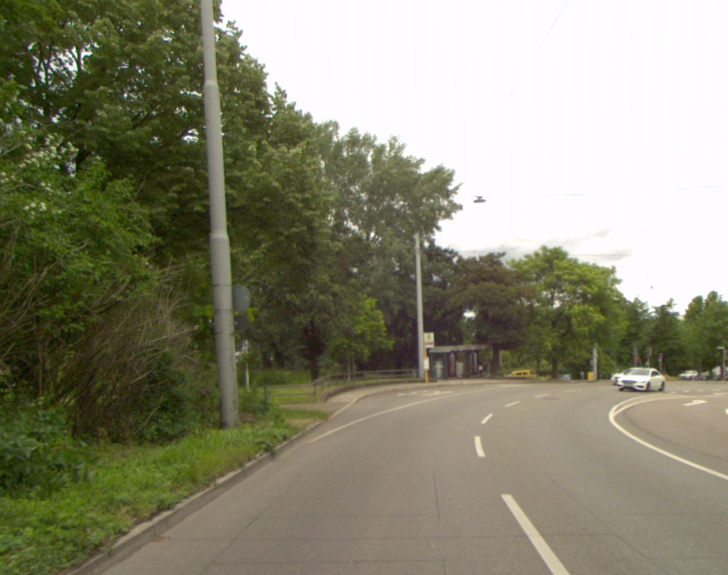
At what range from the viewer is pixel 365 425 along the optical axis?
16.6m

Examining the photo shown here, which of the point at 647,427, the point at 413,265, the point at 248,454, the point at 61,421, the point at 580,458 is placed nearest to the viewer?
the point at 61,421

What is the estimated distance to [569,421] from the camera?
671 inches

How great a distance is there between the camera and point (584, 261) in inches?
2059

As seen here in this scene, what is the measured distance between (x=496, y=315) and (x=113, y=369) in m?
38.6

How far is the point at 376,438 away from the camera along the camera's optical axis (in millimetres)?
13659

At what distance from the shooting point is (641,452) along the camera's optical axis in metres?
10.8

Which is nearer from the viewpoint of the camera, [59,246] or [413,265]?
[59,246]

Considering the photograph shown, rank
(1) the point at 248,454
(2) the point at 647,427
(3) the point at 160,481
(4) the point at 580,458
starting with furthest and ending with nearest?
1. (2) the point at 647,427
2. (4) the point at 580,458
3. (1) the point at 248,454
4. (3) the point at 160,481

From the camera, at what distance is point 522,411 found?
2087cm

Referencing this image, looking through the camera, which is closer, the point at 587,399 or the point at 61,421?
the point at 61,421

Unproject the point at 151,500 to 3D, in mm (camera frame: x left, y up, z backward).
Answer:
(2271, -2330, -6325)

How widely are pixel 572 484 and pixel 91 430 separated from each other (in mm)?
7148

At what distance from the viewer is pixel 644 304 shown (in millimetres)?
67565

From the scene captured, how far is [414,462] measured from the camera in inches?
400

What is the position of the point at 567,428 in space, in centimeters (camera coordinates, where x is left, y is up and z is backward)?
(-565, -385, -1517)

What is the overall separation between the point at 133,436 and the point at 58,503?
3968mm

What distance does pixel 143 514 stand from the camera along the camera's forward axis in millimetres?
5945

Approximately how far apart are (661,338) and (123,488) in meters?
66.7

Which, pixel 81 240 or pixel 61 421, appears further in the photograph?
pixel 81 240

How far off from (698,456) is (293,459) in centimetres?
771

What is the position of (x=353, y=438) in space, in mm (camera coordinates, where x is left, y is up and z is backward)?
(187, -3642, -13799)

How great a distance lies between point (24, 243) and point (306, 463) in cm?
546
